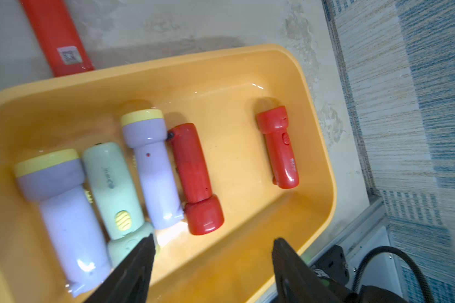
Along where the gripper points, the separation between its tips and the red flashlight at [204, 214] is 3 inches.
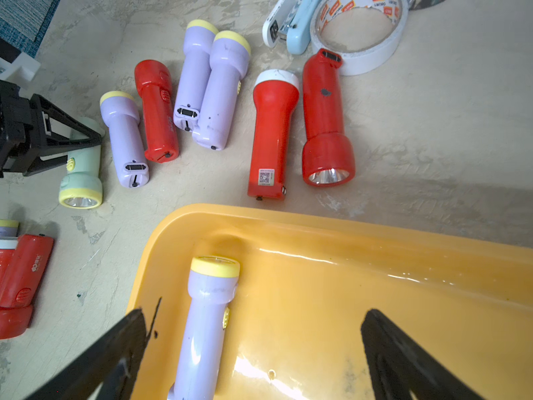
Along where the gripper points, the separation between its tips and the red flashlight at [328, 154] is 5 inches.
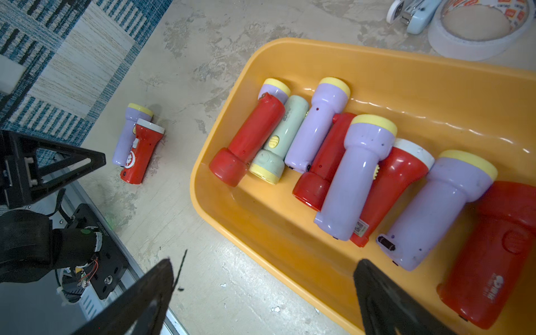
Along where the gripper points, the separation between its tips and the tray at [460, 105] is 6 inches.
